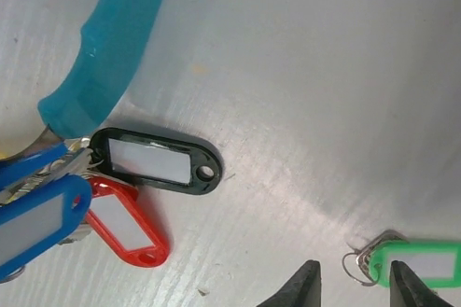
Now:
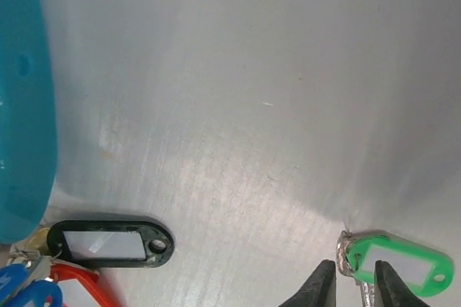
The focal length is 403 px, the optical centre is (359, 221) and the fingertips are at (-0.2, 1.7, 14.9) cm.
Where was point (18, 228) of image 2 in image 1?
[79, 124]
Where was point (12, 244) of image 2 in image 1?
[66, 139]
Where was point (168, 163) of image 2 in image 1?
[242, 94]
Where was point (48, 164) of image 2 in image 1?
[129, 67]
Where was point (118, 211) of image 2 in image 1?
[179, 129]
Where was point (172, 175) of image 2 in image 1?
[242, 107]
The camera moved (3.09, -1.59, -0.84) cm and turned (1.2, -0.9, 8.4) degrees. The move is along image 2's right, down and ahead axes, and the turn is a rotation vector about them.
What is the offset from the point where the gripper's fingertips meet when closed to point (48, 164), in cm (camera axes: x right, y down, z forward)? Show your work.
In image 1: (129, 67)
Lens distortion: small
With the camera's turn undone = (129, 67) rotated by (-1.2, 0.9, -8.4) degrees = (120, 112)
Disparity in x = 120 - 48 = 72 px
Pixels from centre = 120 - 359 = -239 px
Depth = (focal length * move right - pixels from centre * move ahead) / disparity = (403 * 3.09 - (-239) * (-0.84)) / 72 = (1245.27 - 200.76) / 72 = 1044.51 / 72 = 14.5 cm
Right of the camera = (x - centre x) * depth / focal length = (48 - 359) * 14.5 / 403 = -11.2 cm
Down from the camera = (y - centre y) * depth / focal length = (164 - 221) * 14.5 / 403 = -2.1 cm
From the fingertips = (right, down, depth) - fingertips = (-11.2, -2.1, 14.5) - (-0.2, 1.7, 14.9) = (-11.0, -3.8, -0.4) cm
Is that point where the fingertips would close? no
